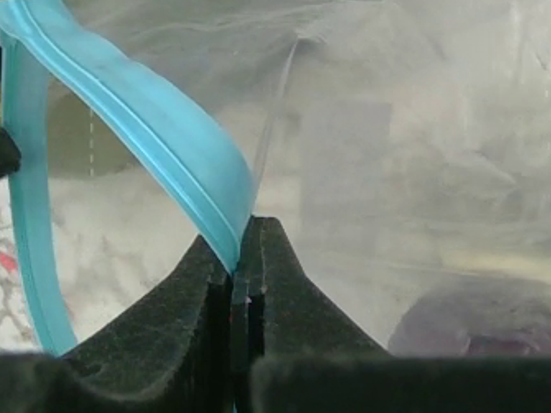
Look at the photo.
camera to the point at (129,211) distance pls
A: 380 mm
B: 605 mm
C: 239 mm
B
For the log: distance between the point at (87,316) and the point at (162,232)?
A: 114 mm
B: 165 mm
A
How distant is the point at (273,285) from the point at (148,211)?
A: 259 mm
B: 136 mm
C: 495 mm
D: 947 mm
C
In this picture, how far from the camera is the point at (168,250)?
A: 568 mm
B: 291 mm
A
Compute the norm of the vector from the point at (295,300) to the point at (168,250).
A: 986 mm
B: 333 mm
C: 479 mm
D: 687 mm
C
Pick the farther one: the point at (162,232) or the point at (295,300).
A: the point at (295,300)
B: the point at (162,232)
B
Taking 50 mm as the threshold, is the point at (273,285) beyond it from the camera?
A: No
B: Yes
B
